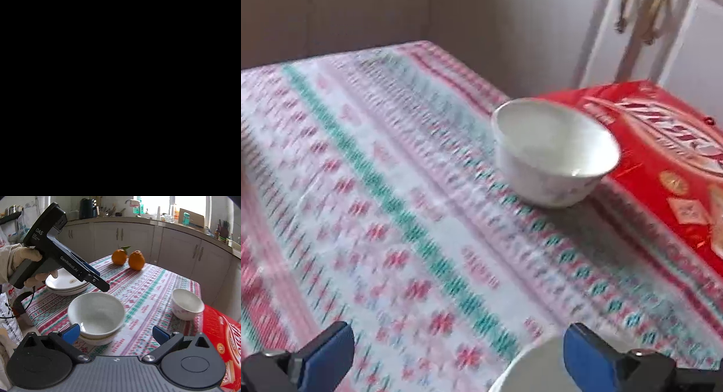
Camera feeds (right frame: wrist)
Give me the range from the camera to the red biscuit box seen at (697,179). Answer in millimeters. The camera is 493 mm from the red biscuit box seen at (697,179).
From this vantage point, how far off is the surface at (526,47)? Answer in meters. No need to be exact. It's 1.00 m away.
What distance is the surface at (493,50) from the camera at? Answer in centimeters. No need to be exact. 109 cm.
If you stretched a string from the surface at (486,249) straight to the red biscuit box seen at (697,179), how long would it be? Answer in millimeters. ~323 mm
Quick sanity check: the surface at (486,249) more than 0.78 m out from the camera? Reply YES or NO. NO
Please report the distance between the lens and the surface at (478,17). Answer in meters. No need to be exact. 1.08 m or so.
